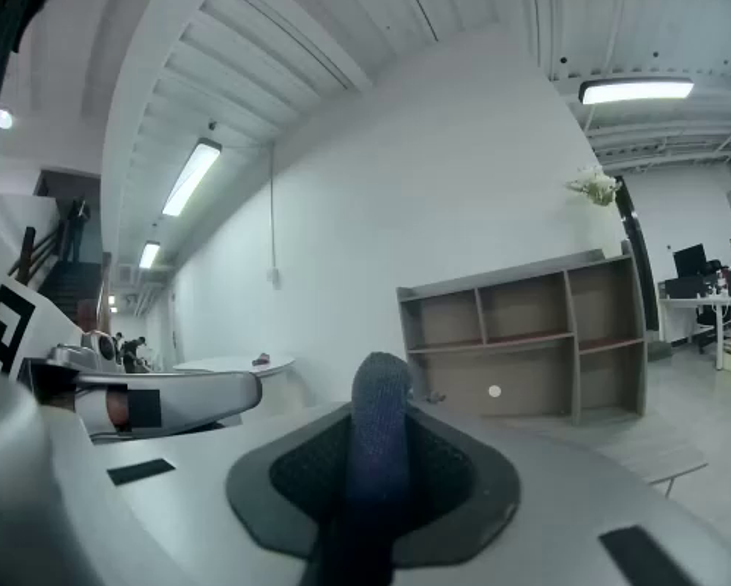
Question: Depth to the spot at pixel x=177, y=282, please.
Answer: 316.6 cm

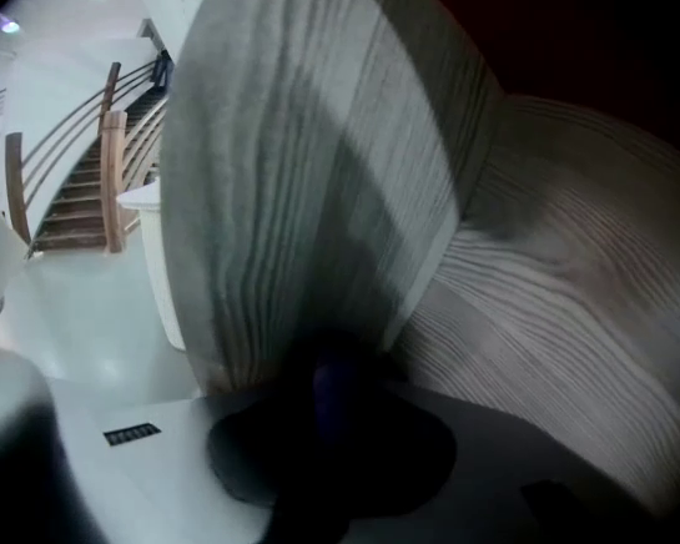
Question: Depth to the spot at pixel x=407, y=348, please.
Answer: 13.0 cm

